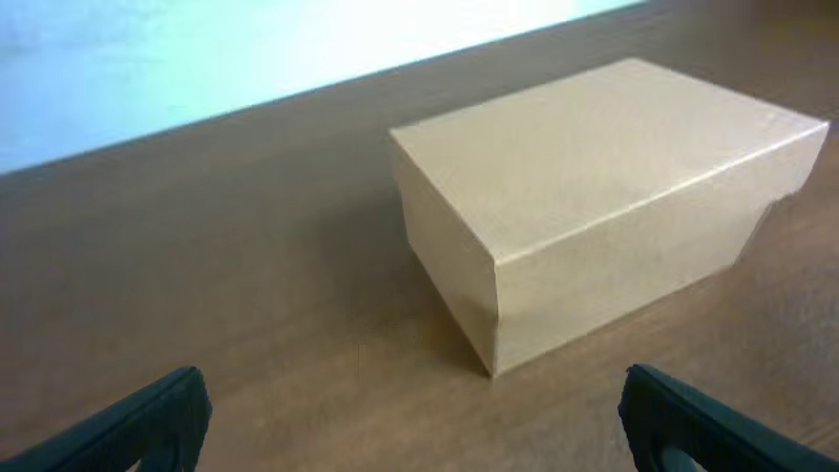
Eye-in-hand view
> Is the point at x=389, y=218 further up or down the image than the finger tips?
The point at x=389, y=218 is further up in the image.
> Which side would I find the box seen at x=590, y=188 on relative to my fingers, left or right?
Right, no doubt.
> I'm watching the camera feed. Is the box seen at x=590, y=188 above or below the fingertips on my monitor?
In the image, the box seen at x=590, y=188 is above the fingertips.
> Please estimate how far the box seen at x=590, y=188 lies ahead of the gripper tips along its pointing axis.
It's 0.128 m.
